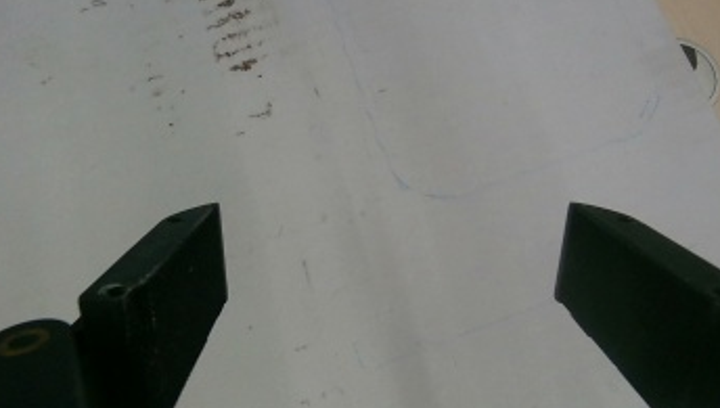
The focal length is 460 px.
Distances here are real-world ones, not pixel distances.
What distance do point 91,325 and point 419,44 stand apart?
258 millimetres

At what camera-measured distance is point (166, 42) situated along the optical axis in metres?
0.275

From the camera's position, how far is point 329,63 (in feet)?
0.908

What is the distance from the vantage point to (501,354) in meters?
0.245

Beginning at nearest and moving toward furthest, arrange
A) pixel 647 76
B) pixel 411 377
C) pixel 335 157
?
pixel 411 377 < pixel 335 157 < pixel 647 76

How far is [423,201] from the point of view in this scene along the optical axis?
261mm

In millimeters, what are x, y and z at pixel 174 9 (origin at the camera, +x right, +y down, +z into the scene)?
(-116, -122, 280)

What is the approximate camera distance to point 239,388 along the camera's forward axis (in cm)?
23.6

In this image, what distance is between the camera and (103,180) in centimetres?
25.5

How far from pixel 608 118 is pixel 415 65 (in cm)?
12.0

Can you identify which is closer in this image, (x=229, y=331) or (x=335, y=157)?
(x=229, y=331)

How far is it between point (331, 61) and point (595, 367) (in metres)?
0.228

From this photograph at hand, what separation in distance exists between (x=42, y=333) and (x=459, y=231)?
21.9cm

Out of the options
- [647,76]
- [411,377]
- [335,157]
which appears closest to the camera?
[411,377]

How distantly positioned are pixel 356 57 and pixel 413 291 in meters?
0.144

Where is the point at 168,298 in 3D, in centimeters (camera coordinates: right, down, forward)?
(-3.1, 1.5, 7.3)

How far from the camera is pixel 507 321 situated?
24.9 cm

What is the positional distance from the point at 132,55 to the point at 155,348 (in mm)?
256

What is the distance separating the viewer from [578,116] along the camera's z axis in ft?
0.907

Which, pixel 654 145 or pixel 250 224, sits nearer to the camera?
pixel 250 224

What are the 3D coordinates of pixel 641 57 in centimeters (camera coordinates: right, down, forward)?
(17.6, -9.2, 28.7)

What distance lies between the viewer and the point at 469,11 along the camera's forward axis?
0.289 metres
